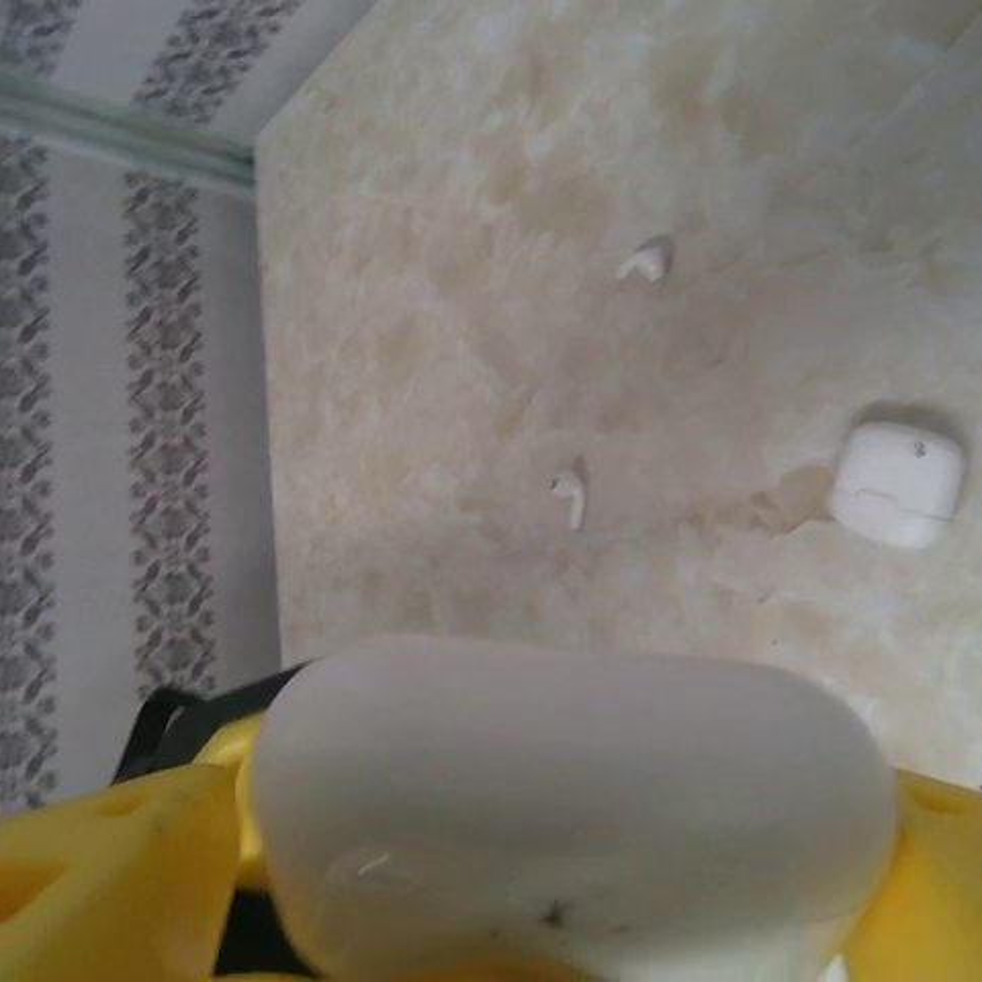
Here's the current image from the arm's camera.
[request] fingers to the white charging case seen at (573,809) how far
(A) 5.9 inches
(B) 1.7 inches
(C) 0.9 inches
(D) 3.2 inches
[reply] (C) 0.9 inches
